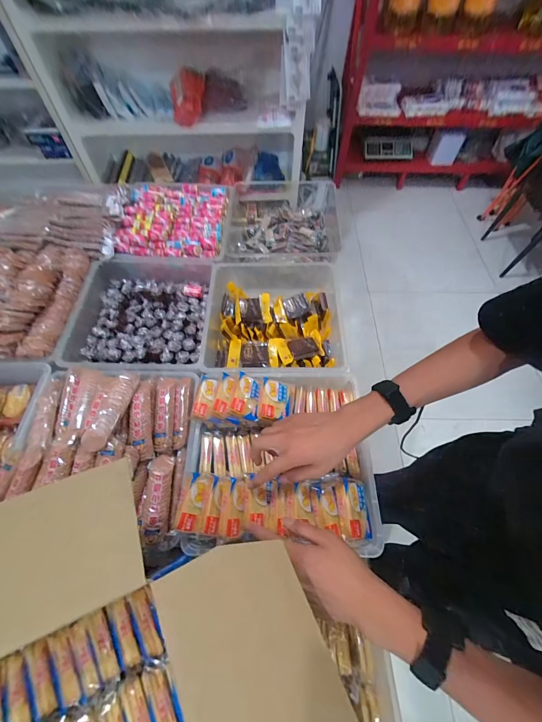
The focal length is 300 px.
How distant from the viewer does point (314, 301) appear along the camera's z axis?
28.51 inches

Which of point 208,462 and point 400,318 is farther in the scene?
point 400,318

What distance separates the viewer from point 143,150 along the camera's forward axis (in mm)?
1186

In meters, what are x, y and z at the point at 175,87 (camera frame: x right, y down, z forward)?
(-0.296, -0.848, 0.922)

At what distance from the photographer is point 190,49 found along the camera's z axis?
869 mm

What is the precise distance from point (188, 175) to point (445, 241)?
1385mm

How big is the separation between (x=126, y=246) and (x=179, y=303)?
18.8 centimetres

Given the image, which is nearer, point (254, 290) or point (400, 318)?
point (254, 290)

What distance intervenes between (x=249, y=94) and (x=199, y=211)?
63.0cm

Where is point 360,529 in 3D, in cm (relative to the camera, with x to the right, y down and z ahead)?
(12.8, 24.1, 42.5)

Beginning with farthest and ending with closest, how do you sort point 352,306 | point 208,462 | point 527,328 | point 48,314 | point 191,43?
point 352,306, point 191,43, point 48,314, point 208,462, point 527,328

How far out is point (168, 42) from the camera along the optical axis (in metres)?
0.830

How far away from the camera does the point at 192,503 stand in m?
0.443

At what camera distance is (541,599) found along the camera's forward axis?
13.40 inches

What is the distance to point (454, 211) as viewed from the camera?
1.659 meters

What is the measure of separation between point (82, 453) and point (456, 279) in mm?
1774

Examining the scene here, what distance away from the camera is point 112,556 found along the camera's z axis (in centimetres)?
28.6

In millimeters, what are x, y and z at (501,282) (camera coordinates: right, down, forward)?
(1172, -401, 1513)

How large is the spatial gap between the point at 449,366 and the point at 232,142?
1.215 metres

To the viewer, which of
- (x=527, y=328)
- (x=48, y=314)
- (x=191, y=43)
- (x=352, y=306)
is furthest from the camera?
(x=352, y=306)

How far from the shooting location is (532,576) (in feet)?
1.159

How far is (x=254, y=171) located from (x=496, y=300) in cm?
103.8

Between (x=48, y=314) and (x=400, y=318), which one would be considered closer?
(x=48, y=314)
